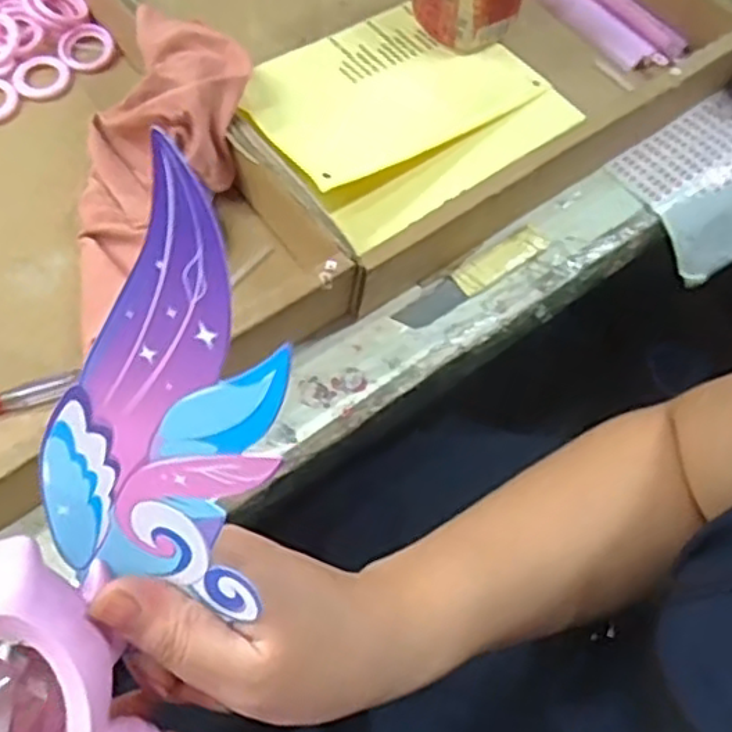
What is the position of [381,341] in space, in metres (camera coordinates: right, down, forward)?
(0.009, -0.015, 0.481)

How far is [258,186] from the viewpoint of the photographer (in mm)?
473

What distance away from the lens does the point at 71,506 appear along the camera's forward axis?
0.25 m

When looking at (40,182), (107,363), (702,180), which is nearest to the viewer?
(107,363)

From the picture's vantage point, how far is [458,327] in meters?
0.49

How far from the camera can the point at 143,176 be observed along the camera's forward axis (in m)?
0.49

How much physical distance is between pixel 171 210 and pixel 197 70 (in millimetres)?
317

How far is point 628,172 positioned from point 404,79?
0.540 ft

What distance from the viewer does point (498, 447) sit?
584 mm

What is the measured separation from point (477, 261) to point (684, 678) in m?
0.27

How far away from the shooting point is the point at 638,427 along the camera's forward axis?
402 millimetres

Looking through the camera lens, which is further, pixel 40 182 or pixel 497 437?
pixel 497 437

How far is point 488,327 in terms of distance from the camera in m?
0.48

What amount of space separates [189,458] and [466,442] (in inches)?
14.49

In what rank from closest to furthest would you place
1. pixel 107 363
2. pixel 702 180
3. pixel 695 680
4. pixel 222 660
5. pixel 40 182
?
1. pixel 107 363
2. pixel 222 660
3. pixel 695 680
4. pixel 40 182
5. pixel 702 180

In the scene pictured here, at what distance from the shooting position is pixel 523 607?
1.094 feet

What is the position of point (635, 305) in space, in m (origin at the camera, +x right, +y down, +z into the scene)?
(0.341, -0.079, 1.067)

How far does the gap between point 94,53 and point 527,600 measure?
0.45 metres

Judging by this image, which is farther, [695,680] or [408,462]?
[408,462]

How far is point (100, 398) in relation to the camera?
0.23m

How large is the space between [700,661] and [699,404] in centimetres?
13.4

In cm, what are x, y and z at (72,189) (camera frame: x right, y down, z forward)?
(-18.2, -11.0, 49.0)

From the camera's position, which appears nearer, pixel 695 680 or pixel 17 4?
pixel 695 680
